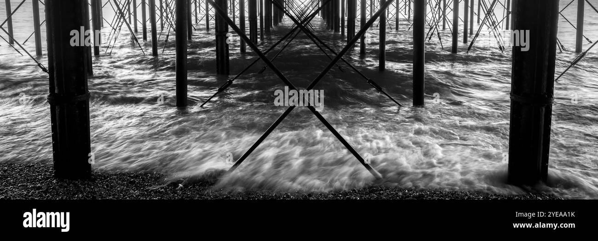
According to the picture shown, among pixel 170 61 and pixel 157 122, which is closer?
pixel 157 122

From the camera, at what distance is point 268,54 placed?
13.0 m

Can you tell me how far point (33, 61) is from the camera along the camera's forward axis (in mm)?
11688

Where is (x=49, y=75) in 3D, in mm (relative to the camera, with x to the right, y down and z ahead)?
(-1739, -315, 3336)

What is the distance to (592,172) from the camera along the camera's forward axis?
13.2 ft

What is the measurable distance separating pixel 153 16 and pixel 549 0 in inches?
409

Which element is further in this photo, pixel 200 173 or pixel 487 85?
pixel 487 85

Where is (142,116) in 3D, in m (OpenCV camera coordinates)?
(-2.08, -0.05, 6.34)

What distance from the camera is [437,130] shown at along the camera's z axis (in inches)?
219

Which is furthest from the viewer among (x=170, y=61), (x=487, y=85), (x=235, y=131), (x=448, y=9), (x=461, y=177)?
(x=448, y=9)

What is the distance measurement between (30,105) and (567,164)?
6.93 m

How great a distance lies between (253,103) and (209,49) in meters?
7.26

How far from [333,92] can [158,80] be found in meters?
3.68

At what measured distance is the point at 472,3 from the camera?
16.8 m

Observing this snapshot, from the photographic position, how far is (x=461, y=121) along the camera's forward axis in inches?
237

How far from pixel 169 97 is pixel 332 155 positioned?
3994 mm

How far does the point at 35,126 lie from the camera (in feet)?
18.5

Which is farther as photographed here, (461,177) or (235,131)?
(235,131)

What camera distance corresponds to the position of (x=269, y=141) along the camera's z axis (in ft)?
16.6

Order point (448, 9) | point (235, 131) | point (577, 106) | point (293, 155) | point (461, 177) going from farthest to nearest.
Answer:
point (448, 9)
point (577, 106)
point (235, 131)
point (293, 155)
point (461, 177)

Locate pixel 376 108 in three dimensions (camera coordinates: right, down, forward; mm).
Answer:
(1118, -166, 6891)

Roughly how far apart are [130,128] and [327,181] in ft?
9.53

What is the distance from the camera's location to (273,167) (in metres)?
4.23
